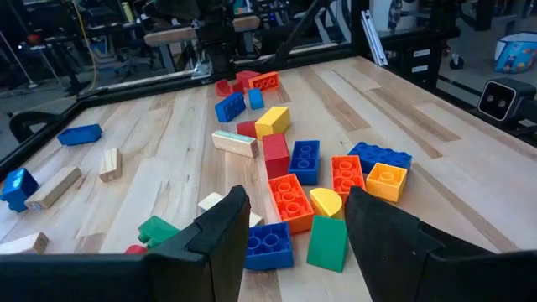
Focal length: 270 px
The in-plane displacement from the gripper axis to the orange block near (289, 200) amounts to 0.006 m to the right and 0.064 m down.
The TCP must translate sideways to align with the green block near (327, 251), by 0.033 m to the right.
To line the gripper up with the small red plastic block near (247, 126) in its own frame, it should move 0.043 m to the left and 0.034 m down.
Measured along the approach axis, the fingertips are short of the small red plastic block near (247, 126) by 0.253 m.
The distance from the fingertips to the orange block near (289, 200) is 0.129 m.
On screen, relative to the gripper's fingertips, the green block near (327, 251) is lower.
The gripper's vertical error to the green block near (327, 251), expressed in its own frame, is 0.086 m down.
